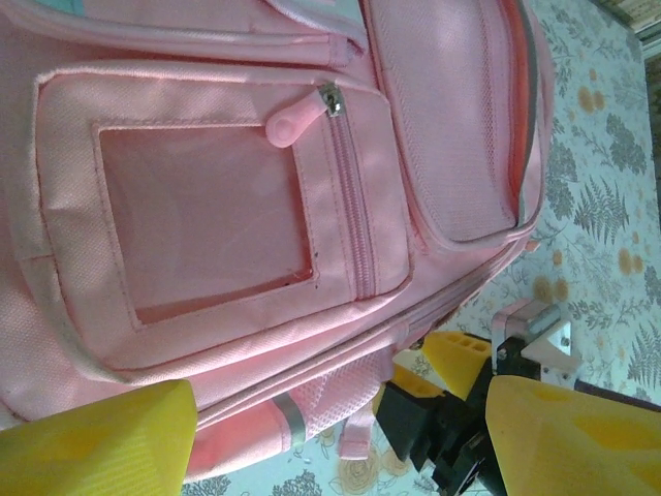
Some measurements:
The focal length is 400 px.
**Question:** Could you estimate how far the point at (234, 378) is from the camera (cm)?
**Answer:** I'd say 16.3 cm.

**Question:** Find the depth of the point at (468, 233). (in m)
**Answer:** It's roughly 0.235 m from the lens.

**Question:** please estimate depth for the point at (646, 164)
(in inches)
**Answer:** That's 25.6 in.

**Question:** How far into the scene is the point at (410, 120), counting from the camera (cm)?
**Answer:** Somewhere near 21.9 cm.

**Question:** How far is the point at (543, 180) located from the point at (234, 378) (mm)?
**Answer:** 240 mm

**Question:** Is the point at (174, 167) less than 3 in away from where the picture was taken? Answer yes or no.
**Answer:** No.

